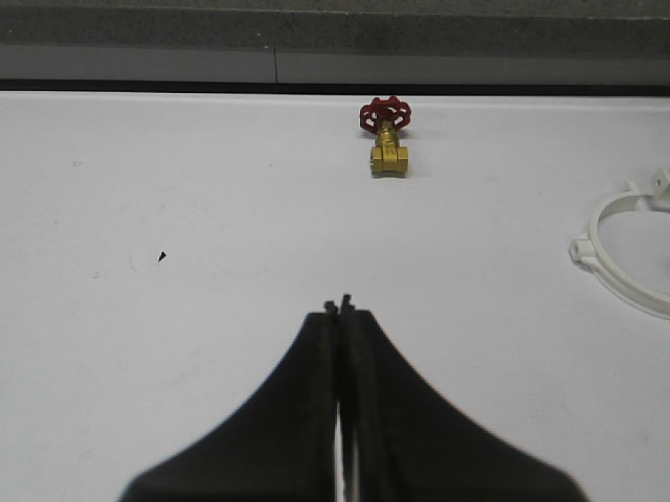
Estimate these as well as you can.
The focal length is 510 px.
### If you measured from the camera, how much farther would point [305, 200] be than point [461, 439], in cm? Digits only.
39.8

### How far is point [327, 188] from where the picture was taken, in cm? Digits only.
47.7

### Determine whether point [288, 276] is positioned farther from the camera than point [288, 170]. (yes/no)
No

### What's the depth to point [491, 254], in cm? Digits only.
43.0

